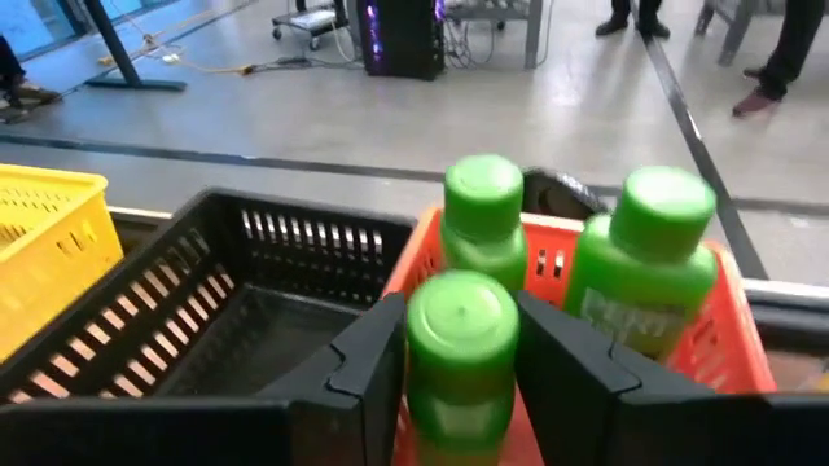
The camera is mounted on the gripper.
Tell me whether the orange bin located at (718, 356) sits left of the fingers. (yes/no)
no
remaining TCP advance to the orange bin located at (718, 356), in cm?
about 1.3 centimeters
Relative to my fingertips, how far to the side is the small green bottle located at (461, 321), in cm?
left by 0.2 centimeters
